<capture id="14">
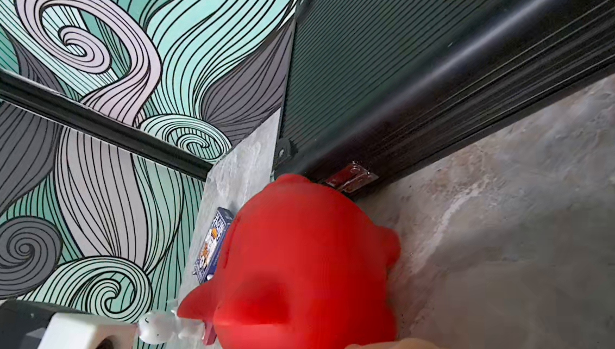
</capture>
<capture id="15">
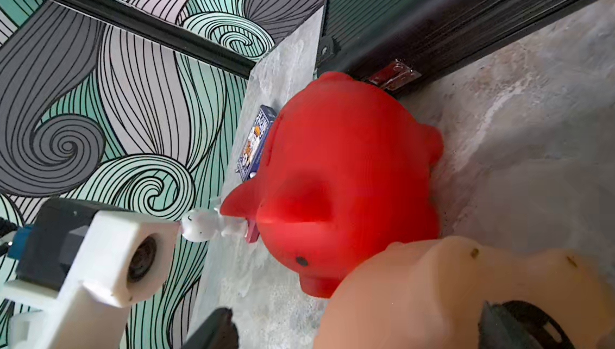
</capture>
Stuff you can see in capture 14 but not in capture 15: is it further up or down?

up

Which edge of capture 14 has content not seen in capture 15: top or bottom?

top

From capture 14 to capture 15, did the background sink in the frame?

no

